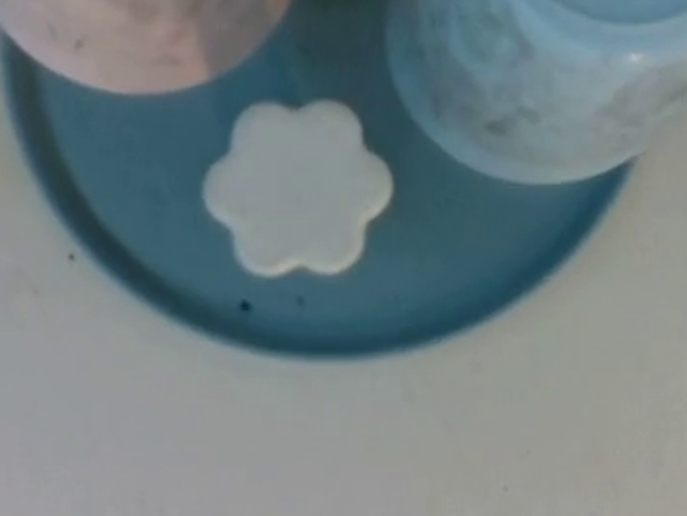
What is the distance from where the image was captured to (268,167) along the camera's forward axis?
209 millimetres

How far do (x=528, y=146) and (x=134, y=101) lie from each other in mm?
137

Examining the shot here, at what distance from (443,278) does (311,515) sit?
0.266 ft

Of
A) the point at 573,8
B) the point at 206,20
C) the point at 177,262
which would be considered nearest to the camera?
the point at 573,8

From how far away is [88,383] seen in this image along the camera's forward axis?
1.133 ft

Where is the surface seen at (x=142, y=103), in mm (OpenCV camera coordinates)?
(-59, -46, 345)

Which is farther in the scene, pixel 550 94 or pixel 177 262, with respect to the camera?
pixel 177 262

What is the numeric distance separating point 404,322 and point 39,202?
11.4 cm

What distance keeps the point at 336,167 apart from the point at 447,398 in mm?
158

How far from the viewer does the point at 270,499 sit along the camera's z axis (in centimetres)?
34.8

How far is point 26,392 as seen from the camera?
13.56 inches

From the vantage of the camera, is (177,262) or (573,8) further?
(177,262)

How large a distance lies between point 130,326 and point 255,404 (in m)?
0.043

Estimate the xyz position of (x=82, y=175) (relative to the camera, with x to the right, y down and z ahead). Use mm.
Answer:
(-77, -24, 343)

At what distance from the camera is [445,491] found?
35.2cm

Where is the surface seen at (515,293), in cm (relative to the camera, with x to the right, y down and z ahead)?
(5.2, 1.1, 35.3)

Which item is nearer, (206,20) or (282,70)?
(206,20)

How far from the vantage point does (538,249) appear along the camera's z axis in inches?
13.89

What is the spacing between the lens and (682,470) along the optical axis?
0.356 m

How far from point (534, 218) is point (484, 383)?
52 millimetres

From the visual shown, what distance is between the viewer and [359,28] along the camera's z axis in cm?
34.8

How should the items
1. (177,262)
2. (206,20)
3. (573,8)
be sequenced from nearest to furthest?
(573,8), (206,20), (177,262)

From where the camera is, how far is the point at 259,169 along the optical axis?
0.209m
